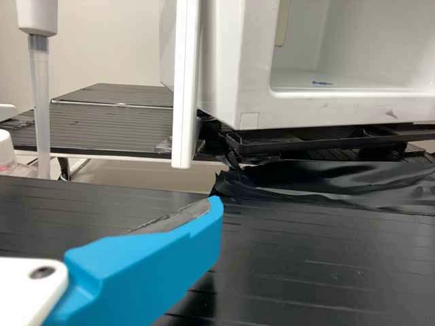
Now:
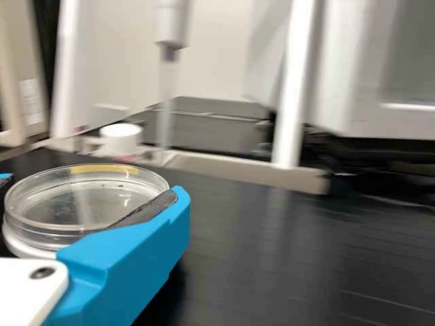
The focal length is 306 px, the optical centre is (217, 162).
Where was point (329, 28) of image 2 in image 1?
[215, 12]
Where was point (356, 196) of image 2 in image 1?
[254, 192]
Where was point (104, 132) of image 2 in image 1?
out of view
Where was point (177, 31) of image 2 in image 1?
[39, 18]
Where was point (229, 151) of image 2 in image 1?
[131, 149]
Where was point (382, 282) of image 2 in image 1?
[252, 301]
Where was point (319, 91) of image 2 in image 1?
[212, 81]
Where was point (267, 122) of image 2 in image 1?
hidden
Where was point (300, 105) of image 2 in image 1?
[192, 98]
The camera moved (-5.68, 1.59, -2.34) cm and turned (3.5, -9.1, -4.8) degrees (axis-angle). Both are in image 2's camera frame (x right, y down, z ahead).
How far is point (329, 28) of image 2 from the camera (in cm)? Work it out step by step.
Match in image 1: (215, 12)
Lens distortion: small
Corrected for the turn = (215, 12) rotated by (-3.5, 9.1, 4.8) degrees = (275, 35)
Shift in x = 275 - 329 = -54 px
Pixels from centre = 275 - 217 = 58 px
Depth = (focal length · move right - pixels from centre · move ahead) / shift = (306 · (-5.68) - 58 · (-2.34)) / (-54) = (-1738.08 - (-135.72)) / (-54) = -1602.36 / (-54) = 29.7 cm
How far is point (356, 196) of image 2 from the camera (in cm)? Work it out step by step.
Match in image 1: (254, 192)
Lens distortion: small
Corrected for the turn = (254, 192) rotated by (-3.5, 9.1, 4.8) degrees = (302, 218)
Shift in x = 302 - 356 = -54 px
Pixels from centre = 302 - 217 = 85 px
Depth = (focal length · move right - pixels from centre · move ahead) / shift = (306 · (-5.68) - 85 · (-2.34)) / (-54) = (-1738.08 - (-198.9)) / (-54) = -1539.18 / (-54) = 28.5 cm
